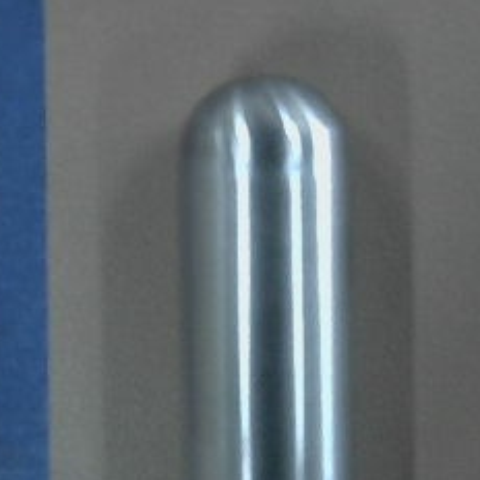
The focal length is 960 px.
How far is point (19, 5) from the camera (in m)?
0.15
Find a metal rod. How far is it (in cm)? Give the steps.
Location: (263, 156)
Edges: (188, 386), (345, 382)
Span in the image = √((345 - 188)² + (386 - 382)²) = 157 px
True span ≈ 2.2 cm
Depth = focal length × true span / span in the image = 960 × 2.2 / 157 = 13.5 cm
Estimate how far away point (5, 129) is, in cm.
14.8
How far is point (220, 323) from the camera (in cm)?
13.5
